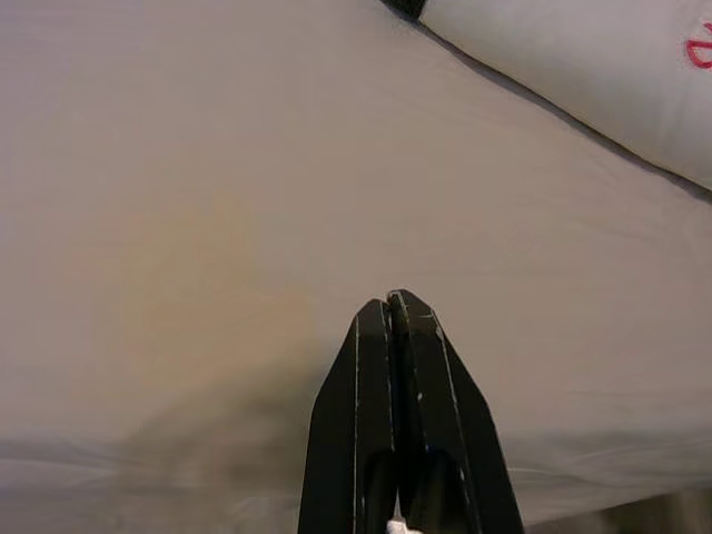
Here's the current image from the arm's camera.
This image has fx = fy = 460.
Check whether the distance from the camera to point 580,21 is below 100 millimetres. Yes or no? no
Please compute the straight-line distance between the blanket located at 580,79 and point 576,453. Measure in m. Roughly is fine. 0.24 metres
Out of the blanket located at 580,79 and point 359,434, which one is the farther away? the blanket located at 580,79
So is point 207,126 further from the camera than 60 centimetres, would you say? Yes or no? no
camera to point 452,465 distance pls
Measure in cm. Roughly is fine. 6 centimetres
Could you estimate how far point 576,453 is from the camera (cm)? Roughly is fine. 24 centimetres
